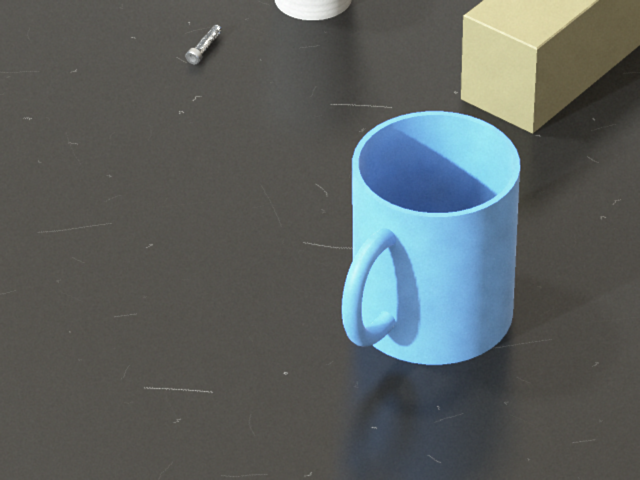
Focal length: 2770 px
The 3D distance between the bolt at [202, 45] and the mug at [432, 259] comes to thirty-one centimetres.
The camera is separated from the bolt at [202, 45] by one hundred sixty-six centimetres.
When the mug at [432, 259] and the spot at pixel [576, 89] are compared by distance to the camera, the closer is the mug at [432, 259].
From the lens, the spot at pixel [562, 77] is about one hundred sixty centimetres away.
The segment joining the spot at pixel [114, 394] and the spot at pixel [562, 77] has a length of thirty-four centimetres.
The distance from the camera to the spot at pixel [264, 421] comes out to one hundred forty-two centimetres.
Taking depth into account, the spot at pixel [34, 51] and the spot at pixel [576, 89] are thirty-three centimetres apart.
Of the spot at pixel [34, 51] and the spot at pixel [478, 270], the one nearer the lens is the spot at pixel [478, 270].
